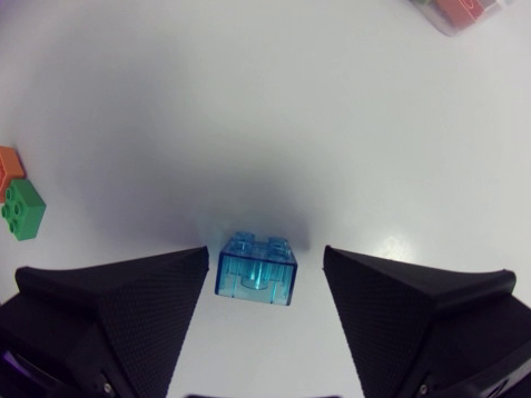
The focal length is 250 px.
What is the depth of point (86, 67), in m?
0.127
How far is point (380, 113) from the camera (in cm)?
12.7
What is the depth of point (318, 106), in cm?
12.7
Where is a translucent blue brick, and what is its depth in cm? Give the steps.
Position in the image: (255, 267)
Opposite edges: (219, 262), (295, 273)
Size in pixels = sqrt((295 - 219)^2 + (273 - 262)^2) = 77 px
Physical size: about 3.1 cm
Depth = focal length * physical size / size in pixels = 250 * 3.1 / 77 = 10.1 cm
